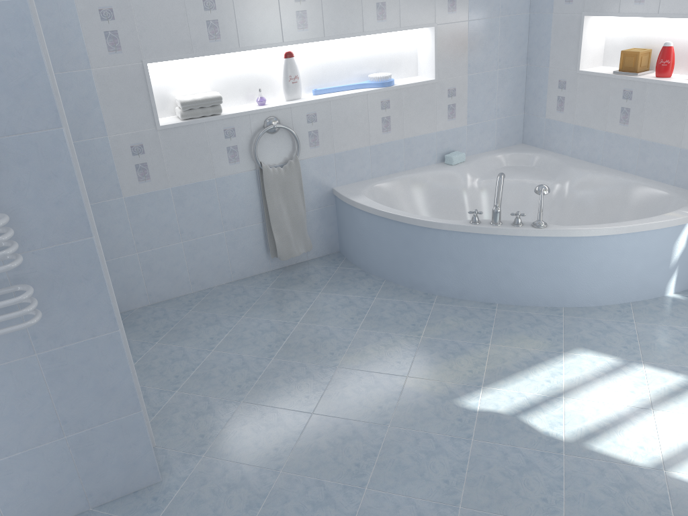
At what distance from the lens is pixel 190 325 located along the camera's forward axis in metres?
3.24

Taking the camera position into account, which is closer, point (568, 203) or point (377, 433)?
point (377, 433)

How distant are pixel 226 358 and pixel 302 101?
154cm

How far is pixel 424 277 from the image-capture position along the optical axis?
10.9ft

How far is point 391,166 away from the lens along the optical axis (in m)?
3.91

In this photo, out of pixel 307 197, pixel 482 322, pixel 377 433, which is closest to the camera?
pixel 377 433

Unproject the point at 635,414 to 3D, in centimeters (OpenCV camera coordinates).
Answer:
(116, 62, 237)

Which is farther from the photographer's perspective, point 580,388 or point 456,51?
point 456,51

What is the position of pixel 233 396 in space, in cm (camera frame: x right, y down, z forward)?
(-49, 62, 266)

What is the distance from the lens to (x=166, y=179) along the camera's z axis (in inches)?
129

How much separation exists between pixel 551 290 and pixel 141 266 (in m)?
2.25

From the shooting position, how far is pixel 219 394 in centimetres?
268

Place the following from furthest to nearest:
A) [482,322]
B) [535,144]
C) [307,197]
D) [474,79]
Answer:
1. [535,144]
2. [474,79]
3. [307,197]
4. [482,322]

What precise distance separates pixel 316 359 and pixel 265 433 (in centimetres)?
53

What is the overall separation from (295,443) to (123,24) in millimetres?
2146

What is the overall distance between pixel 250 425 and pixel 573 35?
3019 millimetres

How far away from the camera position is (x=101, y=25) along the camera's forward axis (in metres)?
2.87

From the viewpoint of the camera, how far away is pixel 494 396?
2.52 meters

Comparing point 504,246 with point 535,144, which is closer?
point 504,246

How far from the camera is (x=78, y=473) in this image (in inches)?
81.3

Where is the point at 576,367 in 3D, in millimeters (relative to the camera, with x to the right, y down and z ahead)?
(1036, 490, 2659)

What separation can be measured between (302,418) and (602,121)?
2.61m

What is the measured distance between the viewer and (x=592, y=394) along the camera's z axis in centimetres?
249
